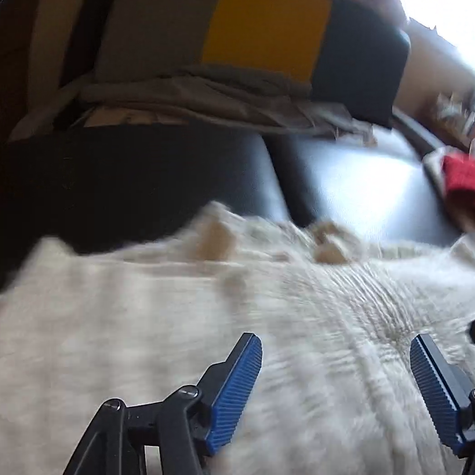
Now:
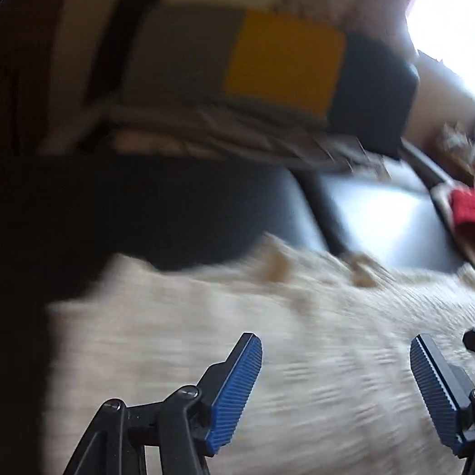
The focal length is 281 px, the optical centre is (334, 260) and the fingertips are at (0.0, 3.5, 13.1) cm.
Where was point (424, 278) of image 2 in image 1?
[409, 252]
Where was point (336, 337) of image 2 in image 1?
[279, 333]
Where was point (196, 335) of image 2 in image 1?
[104, 330]
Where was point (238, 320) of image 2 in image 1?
[154, 310]
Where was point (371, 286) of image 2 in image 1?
[338, 263]
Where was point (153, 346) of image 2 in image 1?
[57, 344]
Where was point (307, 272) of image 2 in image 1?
[256, 246]
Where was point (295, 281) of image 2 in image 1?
[237, 257]
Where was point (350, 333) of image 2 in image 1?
[300, 328]
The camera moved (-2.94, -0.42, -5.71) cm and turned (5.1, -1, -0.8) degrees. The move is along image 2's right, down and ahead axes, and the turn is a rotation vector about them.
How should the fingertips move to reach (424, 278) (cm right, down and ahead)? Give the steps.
Match in image 1: (409, 252)
Lens distortion: too large to triangulate
Depth by eye ~ 31.1 cm
Right of the camera ~ 10.4 cm
Down from the camera ~ 2.0 cm
From the fingertips = (right, down, depth) - fingertips = (10.4, 2.0, 31.1) - (0.0, 3.5, 13.1) = (10.4, -1.5, 18.0) cm
If I closed now, would that point be between the fingertips? no
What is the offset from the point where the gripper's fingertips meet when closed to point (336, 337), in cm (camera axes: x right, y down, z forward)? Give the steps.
Match in image 1: (279, 333)
Lens distortion: small
Corrected for the turn = (279, 333) rotated by (-5.1, 1, 0.8) degrees = (281, 359)
Shift in x = 281 - 336 = -55 px
Pixels from centre = 281 - 334 = -53 px
Depth = (focal length * move right - pixels from centre * move ahead) / shift = (281 * (-2.94) - (-53) * (-5.71)) / (-55) = (-826.14 - 302.63) / (-55) = -1128.77 / (-55) = 20.5 cm
Right of the camera = (x - centre x) * depth / focal length = (336 - 334) * 20.5 / 281 = 0.1 cm
Down from the camera = (y - centre y) * depth / focal length = (337 - 260) * 20.5 / 281 = 5.6 cm
From the fingertips = (right, down, depth) - fingertips = (0.1, 5.6, 20.5) - (0.0, 3.5, 13.1) = (0.1, 2.1, 7.4) cm
If I closed now, would that point be between the fingertips? no
